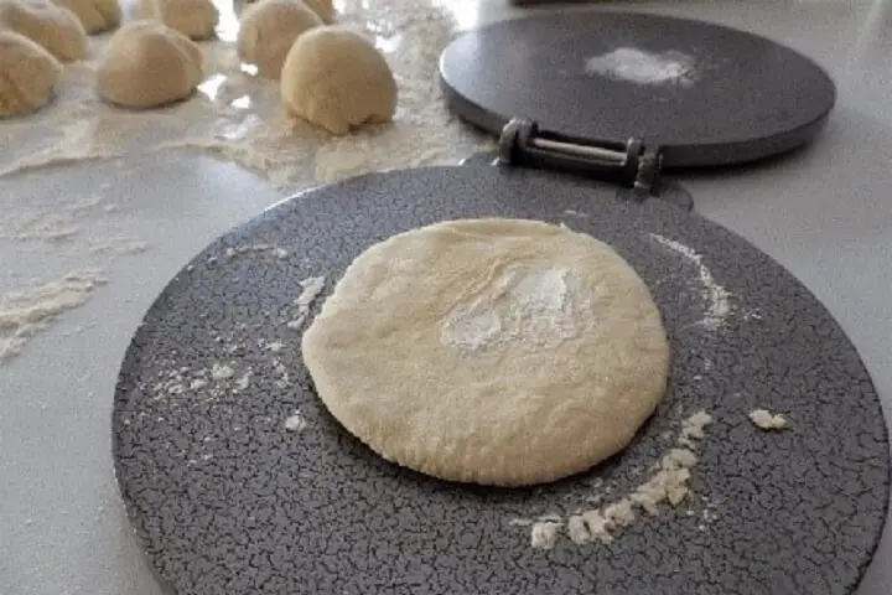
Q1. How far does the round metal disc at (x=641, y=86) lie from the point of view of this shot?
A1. 26.1 in

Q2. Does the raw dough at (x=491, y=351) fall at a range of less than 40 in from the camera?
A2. yes

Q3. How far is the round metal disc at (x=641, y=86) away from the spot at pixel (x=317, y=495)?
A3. 11.9 in

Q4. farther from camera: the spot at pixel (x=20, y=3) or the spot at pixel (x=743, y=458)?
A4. the spot at pixel (x=20, y=3)

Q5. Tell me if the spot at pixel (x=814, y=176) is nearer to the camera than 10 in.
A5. no

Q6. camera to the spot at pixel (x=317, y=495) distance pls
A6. 17.0 in

